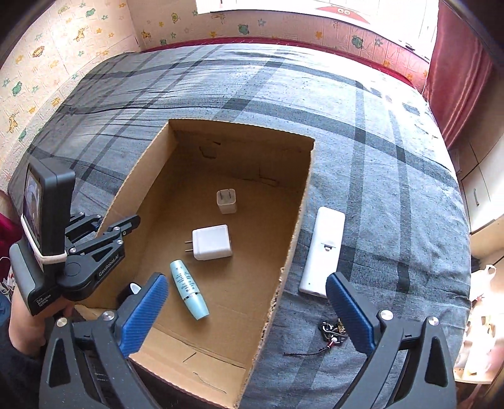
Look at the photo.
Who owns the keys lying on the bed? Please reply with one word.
Unknown
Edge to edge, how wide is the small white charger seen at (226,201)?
About 29 mm, judging by the image.
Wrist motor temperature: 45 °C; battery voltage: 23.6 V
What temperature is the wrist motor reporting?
The wrist motor is reporting 45 °C.
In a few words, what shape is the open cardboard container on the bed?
Rectangular, with low sides
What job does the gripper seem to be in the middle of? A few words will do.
Sorting small items into a box
